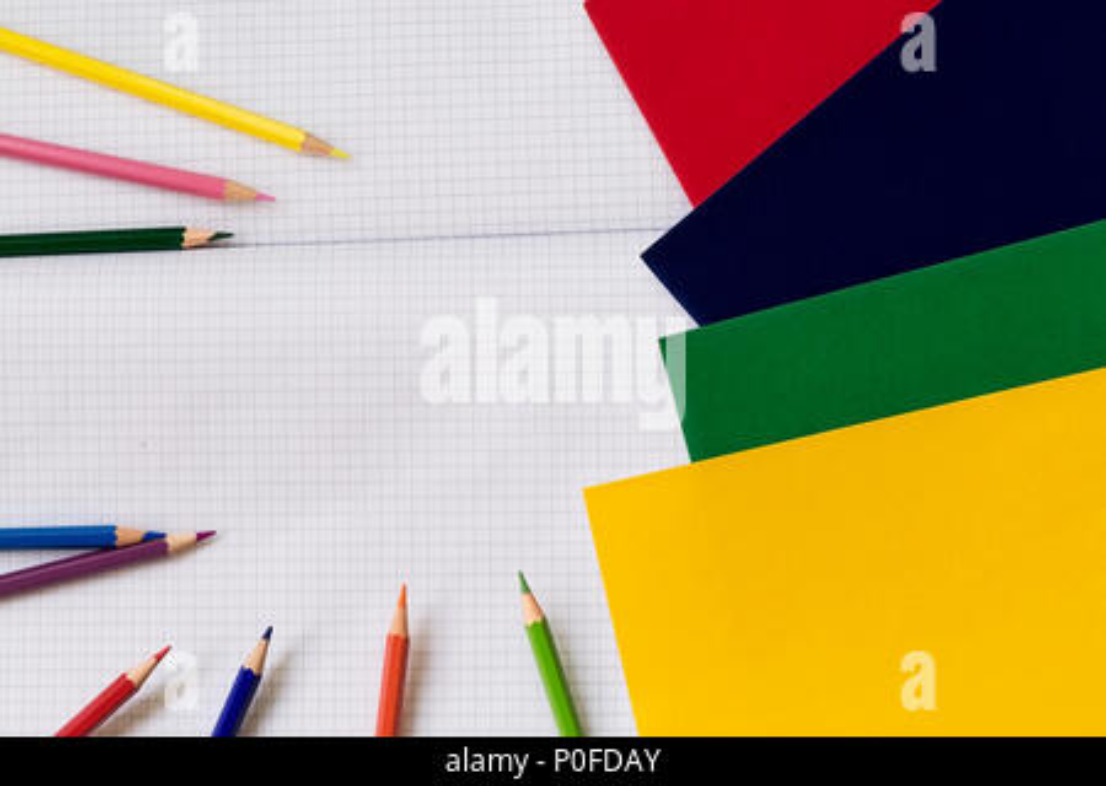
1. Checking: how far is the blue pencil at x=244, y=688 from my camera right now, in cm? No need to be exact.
about 51 centimetres
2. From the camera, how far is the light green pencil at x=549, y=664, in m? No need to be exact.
about 0.51 metres
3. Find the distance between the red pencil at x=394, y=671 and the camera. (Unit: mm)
about 514 millimetres
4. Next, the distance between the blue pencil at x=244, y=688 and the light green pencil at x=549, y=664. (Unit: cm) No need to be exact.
about 10 centimetres
